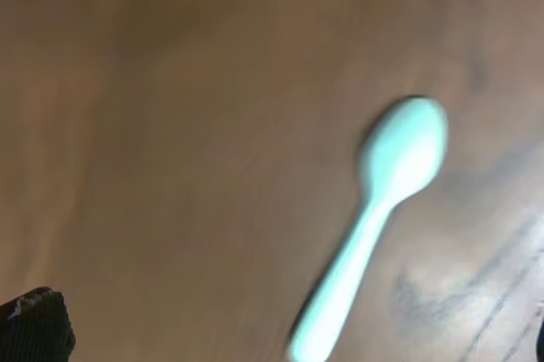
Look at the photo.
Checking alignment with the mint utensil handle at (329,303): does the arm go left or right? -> right
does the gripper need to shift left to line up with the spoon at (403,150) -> no
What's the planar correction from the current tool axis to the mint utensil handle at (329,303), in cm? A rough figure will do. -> right: 2cm / down: 11cm
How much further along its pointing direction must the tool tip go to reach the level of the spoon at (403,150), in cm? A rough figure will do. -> about 15cm
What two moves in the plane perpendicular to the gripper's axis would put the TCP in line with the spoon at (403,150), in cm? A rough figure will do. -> right: 5cm / down: 3cm
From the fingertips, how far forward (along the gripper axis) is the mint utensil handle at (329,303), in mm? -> about 136mm
